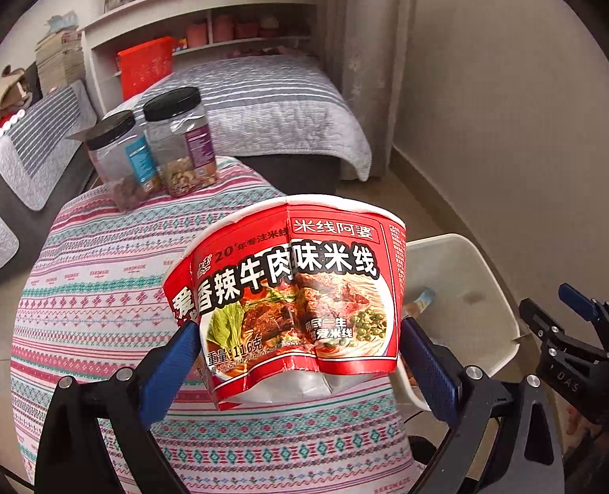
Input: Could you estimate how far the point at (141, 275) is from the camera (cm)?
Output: About 28.0 centimetres
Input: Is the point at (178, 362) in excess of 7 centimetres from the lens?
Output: Yes
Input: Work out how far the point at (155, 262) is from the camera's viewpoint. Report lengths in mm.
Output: About 294 millimetres
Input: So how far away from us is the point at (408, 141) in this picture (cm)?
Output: About 77.7 centimetres
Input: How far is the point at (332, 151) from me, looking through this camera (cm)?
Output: About 42.2 centimetres
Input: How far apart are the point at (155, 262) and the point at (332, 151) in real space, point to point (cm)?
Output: About 34.9 centimetres
